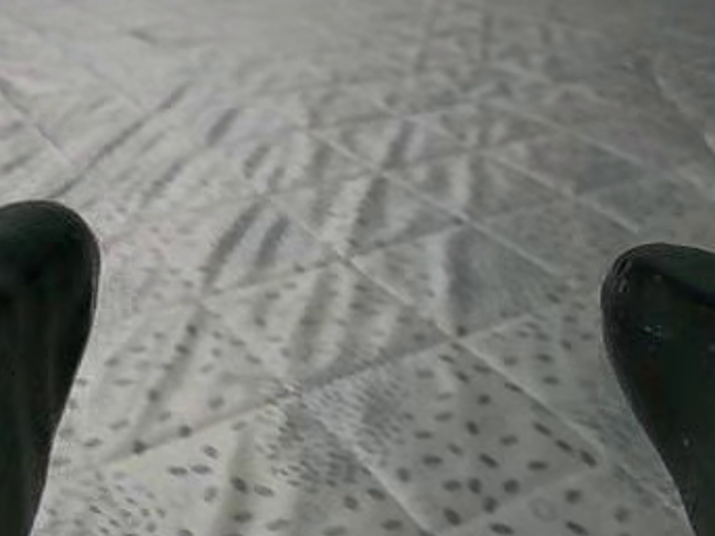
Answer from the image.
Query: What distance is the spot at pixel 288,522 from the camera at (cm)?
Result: I'd say 33.7 cm.
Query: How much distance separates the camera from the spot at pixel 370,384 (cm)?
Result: 41.3 cm from the camera.
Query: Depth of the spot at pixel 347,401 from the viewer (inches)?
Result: Depth: 15.8 in.
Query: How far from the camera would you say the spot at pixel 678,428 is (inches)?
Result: About 3.6 in from the camera.
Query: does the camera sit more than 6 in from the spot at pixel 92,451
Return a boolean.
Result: True
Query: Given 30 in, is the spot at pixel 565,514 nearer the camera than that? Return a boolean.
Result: True
